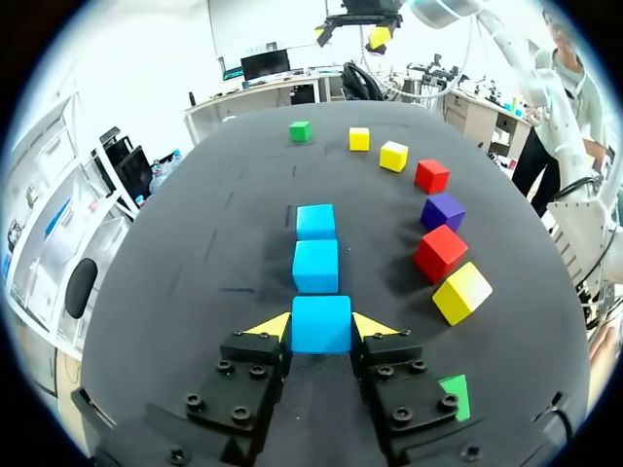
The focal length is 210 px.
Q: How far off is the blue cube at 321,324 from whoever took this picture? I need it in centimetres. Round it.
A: Maybe 10 cm.
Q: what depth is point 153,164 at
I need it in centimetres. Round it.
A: That's 128 cm.
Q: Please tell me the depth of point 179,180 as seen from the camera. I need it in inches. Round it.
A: 12 in from the camera.
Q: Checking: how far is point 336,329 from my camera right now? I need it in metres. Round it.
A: Close to 0.10 m.
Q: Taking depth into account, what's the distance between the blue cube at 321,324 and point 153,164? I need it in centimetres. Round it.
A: 202 cm or so.
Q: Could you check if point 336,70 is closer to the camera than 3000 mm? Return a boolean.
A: True
